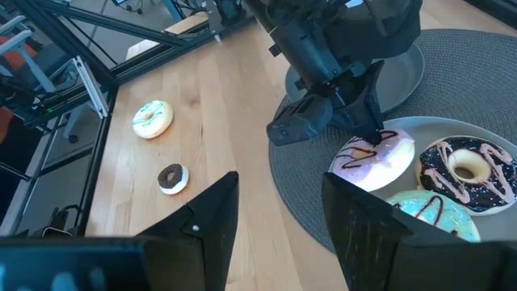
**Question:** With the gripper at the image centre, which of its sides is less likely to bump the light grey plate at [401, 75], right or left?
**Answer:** left

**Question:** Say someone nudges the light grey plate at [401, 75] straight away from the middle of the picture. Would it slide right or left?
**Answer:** right

